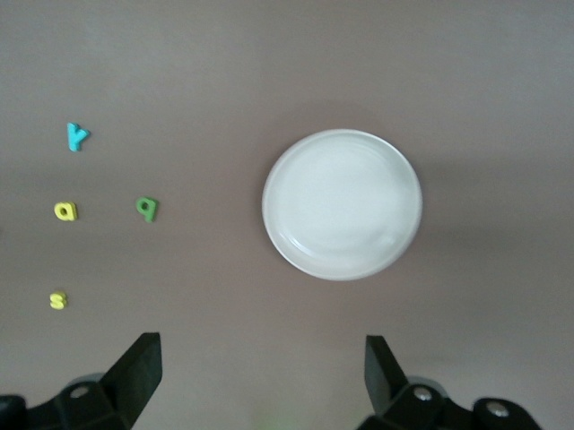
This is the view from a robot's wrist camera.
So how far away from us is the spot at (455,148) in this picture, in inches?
Roughly 17.1 inches.

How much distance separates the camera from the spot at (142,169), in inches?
It's roughly 18.0 inches from the lens.

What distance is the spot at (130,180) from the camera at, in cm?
Looks like 46.4 centimeters.

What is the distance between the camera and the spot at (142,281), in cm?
It's roughly 51.4 centimeters from the lens.

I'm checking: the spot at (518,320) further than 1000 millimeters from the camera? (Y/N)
N

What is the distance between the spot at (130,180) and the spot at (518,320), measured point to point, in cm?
Straight line: 59.2 centimeters.

